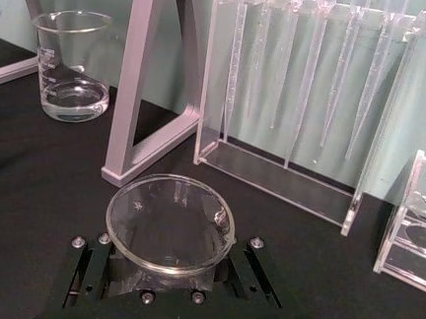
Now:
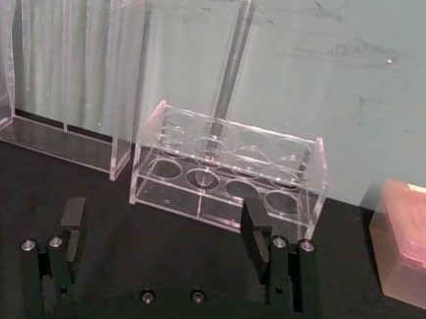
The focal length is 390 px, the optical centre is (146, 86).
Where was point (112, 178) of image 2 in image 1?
[344, 233]
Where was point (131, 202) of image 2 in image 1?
[376, 270]
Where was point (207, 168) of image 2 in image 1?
out of view
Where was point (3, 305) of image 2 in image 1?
out of view
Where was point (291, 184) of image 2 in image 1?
out of view
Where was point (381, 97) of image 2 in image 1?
out of view
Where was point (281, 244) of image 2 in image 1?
on the gripper
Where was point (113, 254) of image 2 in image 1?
out of view
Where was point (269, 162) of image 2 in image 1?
out of view
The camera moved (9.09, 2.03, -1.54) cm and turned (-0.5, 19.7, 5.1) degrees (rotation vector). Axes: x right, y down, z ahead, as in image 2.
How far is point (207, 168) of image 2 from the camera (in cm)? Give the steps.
Same point in image 1: out of view, so can't triangulate
Depth by eye: about 38.7 cm
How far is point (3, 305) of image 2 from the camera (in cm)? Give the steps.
Same point in image 1: out of view, so can't triangulate
Depth by eye: about 25.3 cm
